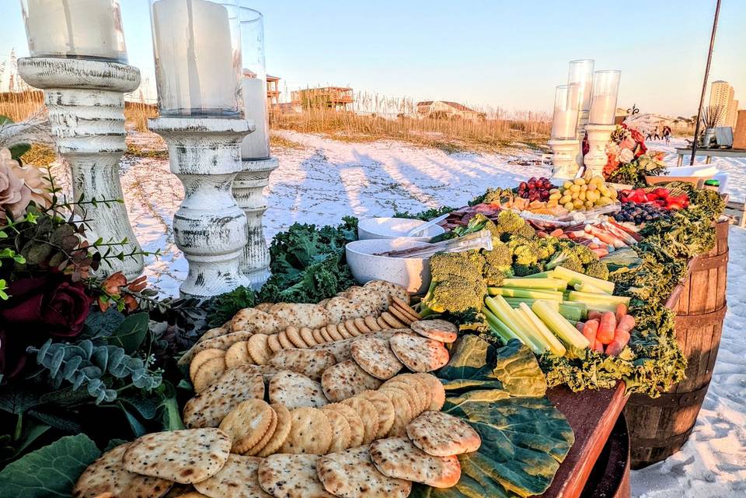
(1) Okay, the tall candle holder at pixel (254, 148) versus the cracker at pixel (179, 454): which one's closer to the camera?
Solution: The cracker
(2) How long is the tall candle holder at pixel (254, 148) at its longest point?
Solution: 462 mm
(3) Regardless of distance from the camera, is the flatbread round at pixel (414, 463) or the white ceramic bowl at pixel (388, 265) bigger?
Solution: The white ceramic bowl
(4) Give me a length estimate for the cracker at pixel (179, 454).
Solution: 82 mm
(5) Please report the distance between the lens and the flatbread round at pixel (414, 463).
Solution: 453 mm
